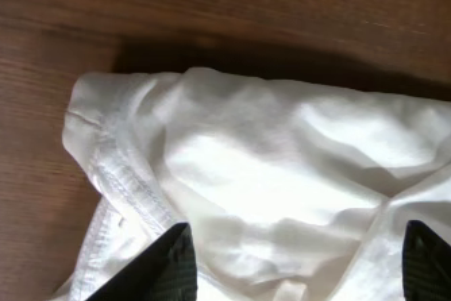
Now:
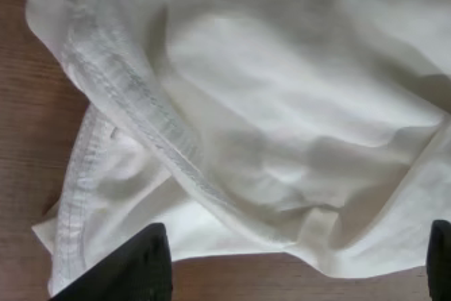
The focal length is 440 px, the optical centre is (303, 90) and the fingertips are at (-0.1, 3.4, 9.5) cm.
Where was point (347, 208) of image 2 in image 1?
[314, 278]
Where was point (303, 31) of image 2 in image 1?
[266, 143]
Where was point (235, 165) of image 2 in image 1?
[217, 245]
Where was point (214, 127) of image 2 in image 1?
[200, 216]
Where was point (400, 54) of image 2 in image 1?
[346, 153]
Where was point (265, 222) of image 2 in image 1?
[243, 293]
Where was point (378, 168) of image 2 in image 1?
[336, 243]
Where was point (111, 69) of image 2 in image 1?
[124, 177]
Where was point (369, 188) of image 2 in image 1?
[331, 260]
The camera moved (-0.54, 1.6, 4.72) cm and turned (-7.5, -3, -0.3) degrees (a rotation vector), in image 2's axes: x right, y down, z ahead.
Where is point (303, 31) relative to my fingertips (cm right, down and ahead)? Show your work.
Match in image 1: (266, 143)
Lens distortion: small
With the camera's turn undone = (266, 143) rotated by (7.5, 3, 0.3) degrees = (289, 85)
Parallax in y = 85 - 31 = 54 px
Pixels from centre = 85 - 90 = -5 px
Depth = (focal length · move down - pixels from centre · move ahead) / parallax = (440 · 1.6 - (-5) · 4.72) / 54 = (704 - (-23.6)) / 54 = 727.6 / 54 = 13.5 cm
Right of the camera = (x - centre x) · depth / focal length = (303 - 303) · 13.5 / 440 = 0.0 cm
Down from the camera = (y - centre y) · depth / focal length = (31 - 90) · 13.5 / 440 = -1.8 cm
From the fingertips = (right, down, depth) - fingertips = (0.0, -1.8, 13.5) - (-0.1, 3.4, 9.5) = (0.1, -5.2, 4.0) cm
Would the fingertips close on that exact spot? no
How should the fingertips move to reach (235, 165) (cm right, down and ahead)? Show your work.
Match in image 1: (217, 245)
Lens distortion: small, but there's too little parallax to triangulate reliably
Depth ≈ 16.7 cm
Right of the camera = (x - centre x) · depth / focal length = (235 - 303) · 16.7 / 440 = -2.6 cm
Down from the camera = (y - centre y) · depth / focal length = (165 - 90) · 16.7 / 440 = 2.8 cm
From the fingertips = (right, down, depth) - fingertips = (-2.6, 2.8, 16.7) - (-0.1, 3.4, 9.5) = (-2.5, -0.6, 7.2) cm
Would the fingertips close on that exact spot? no
